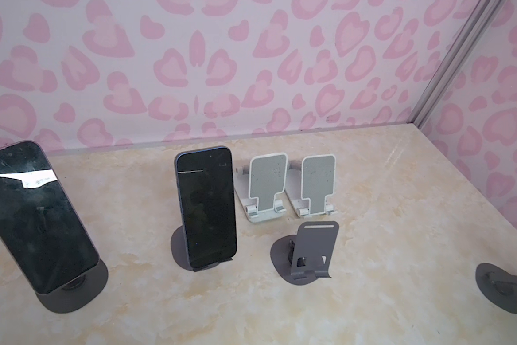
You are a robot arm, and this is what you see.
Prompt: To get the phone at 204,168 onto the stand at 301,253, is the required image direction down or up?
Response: down

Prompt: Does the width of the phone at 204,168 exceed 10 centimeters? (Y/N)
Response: N

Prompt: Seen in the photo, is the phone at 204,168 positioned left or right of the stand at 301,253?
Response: left

